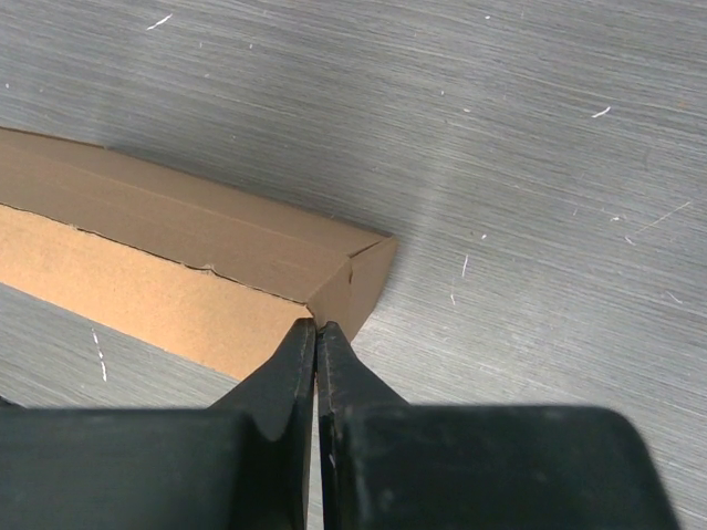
greater camera distance (pixel (270, 234), pixel (302, 76))	pixel (302, 76)
farther target (pixel (172, 338), pixel (6, 93))	pixel (6, 93)
nearer the camera, pixel (217, 287) or pixel (42, 102)	pixel (217, 287)
pixel (440, 194) to pixel (172, 338) dist (cm)	22.9
